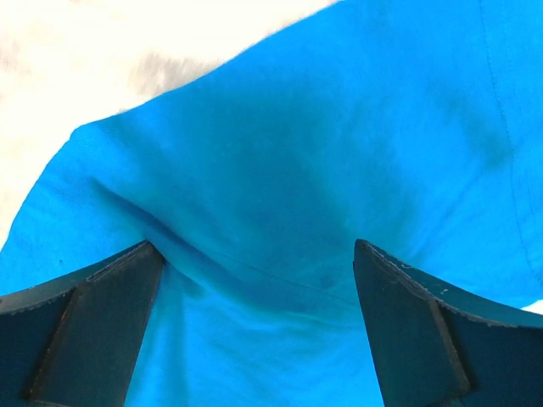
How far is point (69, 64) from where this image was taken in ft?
0.400

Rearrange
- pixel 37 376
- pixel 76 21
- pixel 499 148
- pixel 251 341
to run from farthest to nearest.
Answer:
pixel 251 341, pixel 499 148, pixel 76 21, pixel 37 376

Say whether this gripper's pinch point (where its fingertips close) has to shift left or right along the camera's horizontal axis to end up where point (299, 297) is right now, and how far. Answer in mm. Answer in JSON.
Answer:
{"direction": "right", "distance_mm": 20}

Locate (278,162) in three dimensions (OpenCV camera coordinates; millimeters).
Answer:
(4, -18, 141)

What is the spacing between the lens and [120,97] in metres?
0.127

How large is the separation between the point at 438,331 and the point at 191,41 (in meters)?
0.121

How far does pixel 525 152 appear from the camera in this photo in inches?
5.81

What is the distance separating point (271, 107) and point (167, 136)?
0.142ft

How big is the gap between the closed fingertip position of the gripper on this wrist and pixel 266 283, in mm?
22

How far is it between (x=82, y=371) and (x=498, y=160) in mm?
177

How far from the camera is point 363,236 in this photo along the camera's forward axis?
0.157m

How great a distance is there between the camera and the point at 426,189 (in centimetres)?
15.1

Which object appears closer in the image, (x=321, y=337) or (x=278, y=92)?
(x=278, y=92)

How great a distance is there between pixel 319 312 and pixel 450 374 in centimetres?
10.1

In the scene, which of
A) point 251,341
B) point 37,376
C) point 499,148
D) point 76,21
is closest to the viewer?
point 37,376

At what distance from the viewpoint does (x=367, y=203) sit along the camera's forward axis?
0.151 meters

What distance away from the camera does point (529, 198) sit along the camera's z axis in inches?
6.16

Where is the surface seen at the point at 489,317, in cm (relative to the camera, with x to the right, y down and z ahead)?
(4.3, 2.2, 6.4)

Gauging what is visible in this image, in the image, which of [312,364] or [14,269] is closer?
[14,269]

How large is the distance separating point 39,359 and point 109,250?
8.1 centimetres

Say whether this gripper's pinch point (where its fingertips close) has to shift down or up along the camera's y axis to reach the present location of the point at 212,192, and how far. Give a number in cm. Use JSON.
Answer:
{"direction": "up", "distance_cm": 2.3}

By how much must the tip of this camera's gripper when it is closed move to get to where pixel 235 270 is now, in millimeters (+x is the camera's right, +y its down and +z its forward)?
(-10, 13, 6)

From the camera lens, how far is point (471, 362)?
0.203ft

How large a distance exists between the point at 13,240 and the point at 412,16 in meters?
0.189

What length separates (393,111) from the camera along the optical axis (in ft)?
0.449

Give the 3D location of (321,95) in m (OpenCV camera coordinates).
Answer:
(0.021, -0.044, 0.132)
